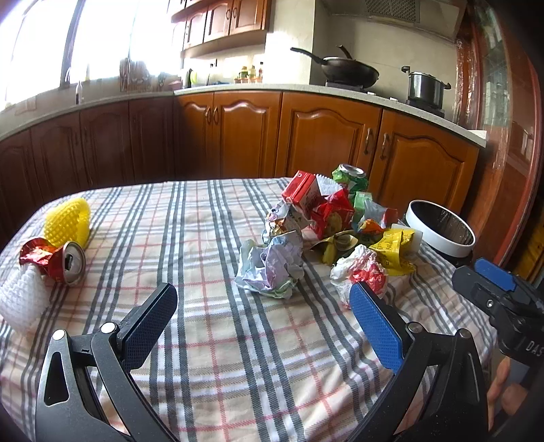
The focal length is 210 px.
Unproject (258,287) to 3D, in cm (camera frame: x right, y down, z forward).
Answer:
(-0.3, 6.2, 19.6)

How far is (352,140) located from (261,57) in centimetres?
115.5

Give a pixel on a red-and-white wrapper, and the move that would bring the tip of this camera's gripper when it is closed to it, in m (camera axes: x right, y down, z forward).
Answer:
(363, 272), offset (0.102, 0.014, 0.058)

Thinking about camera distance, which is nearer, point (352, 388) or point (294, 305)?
point (352, 388)

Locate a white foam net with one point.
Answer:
[20, 299]

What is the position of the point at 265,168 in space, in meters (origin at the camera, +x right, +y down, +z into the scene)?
(0.021, -0.284, 1.058)

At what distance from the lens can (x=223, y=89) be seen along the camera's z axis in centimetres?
99.3

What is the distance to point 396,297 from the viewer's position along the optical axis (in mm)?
205

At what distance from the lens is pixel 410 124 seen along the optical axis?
0.582 m

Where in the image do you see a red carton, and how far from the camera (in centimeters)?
[303, 192], 27.4 centimeters

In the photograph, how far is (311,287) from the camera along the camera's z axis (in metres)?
0.224

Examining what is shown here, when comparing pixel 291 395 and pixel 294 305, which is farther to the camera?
pixel 294 305

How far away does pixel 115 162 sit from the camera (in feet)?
3.560

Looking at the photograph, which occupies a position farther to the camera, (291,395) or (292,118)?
(292,118)

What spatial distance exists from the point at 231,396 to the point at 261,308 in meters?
0.093

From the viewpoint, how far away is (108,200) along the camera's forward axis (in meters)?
0.354

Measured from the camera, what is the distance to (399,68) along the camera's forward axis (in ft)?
2.675

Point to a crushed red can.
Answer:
(64, 261)

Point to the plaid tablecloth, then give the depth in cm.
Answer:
[211, 325], 17.0 cm

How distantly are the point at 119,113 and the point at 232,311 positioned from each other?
55.37 inches

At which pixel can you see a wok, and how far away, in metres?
(346, 70), 0.749 metres

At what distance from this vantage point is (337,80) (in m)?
0.828

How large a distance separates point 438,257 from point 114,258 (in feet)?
1.620
